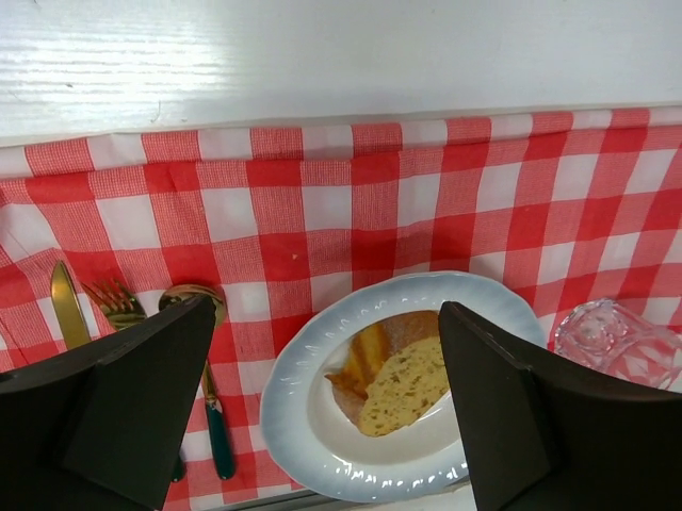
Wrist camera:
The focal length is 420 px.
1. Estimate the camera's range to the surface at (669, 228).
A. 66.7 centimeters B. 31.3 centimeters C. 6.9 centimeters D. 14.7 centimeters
B. 31.3 centimeters
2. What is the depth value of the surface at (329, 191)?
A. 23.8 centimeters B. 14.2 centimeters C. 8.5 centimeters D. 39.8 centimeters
A. 23.8 centimeters
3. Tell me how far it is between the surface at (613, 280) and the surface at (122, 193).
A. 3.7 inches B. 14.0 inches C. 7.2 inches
B. 14.0 inches
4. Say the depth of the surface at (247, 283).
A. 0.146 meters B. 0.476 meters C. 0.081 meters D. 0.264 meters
D. 0.264 meters
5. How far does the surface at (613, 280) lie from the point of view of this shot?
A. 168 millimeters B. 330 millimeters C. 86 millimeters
B. 330 millimeters
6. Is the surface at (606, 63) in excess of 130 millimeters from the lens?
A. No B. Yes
B. Yes
